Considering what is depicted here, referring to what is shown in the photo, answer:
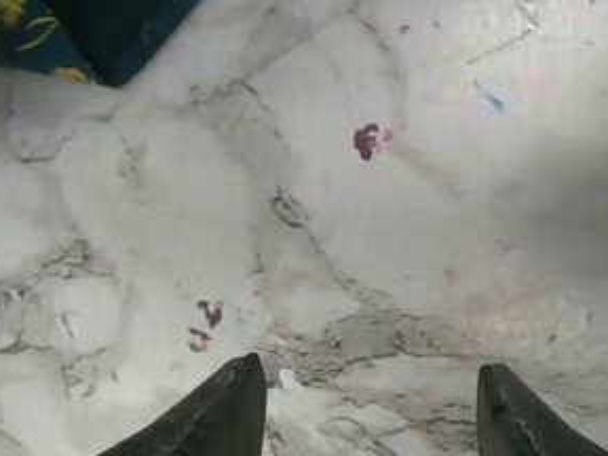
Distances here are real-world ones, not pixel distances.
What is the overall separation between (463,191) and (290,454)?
0.102 m

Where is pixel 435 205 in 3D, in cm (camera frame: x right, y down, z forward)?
(3.4, -0.6, 21.0)

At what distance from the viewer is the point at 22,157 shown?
0.302 meters

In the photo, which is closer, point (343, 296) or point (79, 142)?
point (343, 296)

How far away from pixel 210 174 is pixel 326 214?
0.139 ft

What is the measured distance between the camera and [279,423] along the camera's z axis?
0.827 feet

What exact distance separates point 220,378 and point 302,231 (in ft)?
0.335

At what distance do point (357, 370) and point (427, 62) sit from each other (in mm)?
87

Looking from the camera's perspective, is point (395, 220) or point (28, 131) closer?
point (395, 220)

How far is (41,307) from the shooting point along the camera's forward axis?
1.017 ft

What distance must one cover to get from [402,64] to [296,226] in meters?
0.056

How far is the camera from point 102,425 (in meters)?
0.301

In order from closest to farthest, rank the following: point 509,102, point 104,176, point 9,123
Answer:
point 509,102
point 104,176
point 9,123

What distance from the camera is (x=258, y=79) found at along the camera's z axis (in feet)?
0.777

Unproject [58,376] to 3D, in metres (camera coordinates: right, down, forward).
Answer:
(-0.089, 0.055, 0.312)

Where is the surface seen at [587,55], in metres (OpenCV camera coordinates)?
(0.063, -0.039, 0.181)

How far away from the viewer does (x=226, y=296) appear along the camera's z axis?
256 millimetres

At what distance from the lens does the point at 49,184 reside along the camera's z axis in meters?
0.296

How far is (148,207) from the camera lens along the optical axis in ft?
0.885

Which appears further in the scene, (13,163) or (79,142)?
(13,163)

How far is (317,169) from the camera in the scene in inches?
9.04

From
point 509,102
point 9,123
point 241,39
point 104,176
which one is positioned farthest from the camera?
point 9,123
